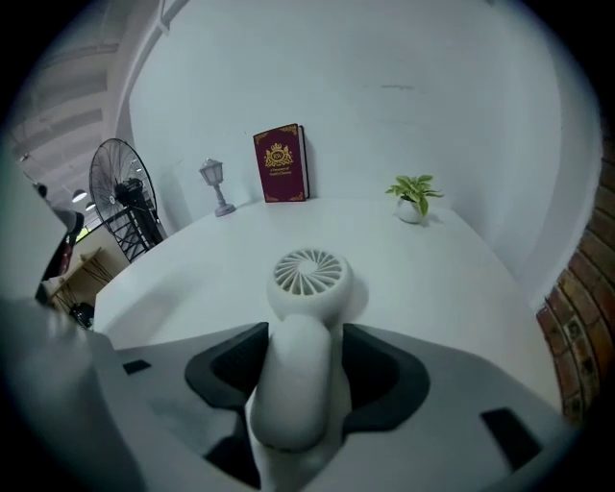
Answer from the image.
What is the depth value of the spot at pixel (408, 258)? A rough figure will do. Answer: 17 centimetres
What's the depth to the spot at pixel (338, 306)? A rough figure will do. Answer: 10 centimetres
the camera and the spot at pixel (381, 151) less than 15 centimetres apart? Answer: no
How far does the camera sit from the spot at pixel (346, 145)? A rough figure will do. Answer: 33 centimetres
Check which of the spot at pixel (437, 256) and the spot at pixel (417, 189) is farther from the camera. Answer: the spot at pixel (417, 189)
